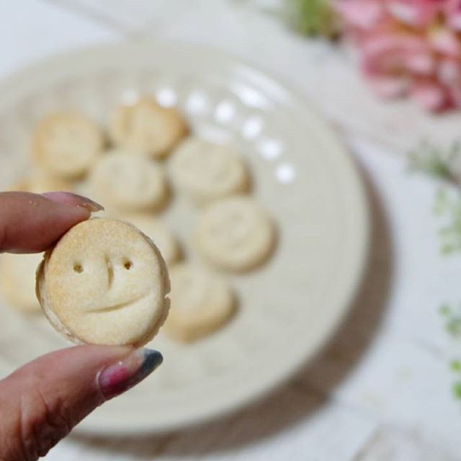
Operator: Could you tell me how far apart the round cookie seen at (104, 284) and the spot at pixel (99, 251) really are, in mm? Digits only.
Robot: 9
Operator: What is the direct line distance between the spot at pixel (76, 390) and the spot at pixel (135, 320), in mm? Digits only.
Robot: 24
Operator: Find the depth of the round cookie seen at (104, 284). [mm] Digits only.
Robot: 328
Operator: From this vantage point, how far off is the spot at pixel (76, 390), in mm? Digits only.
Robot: 330
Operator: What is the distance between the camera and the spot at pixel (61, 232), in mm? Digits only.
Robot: 338
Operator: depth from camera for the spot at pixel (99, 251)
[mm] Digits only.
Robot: 329
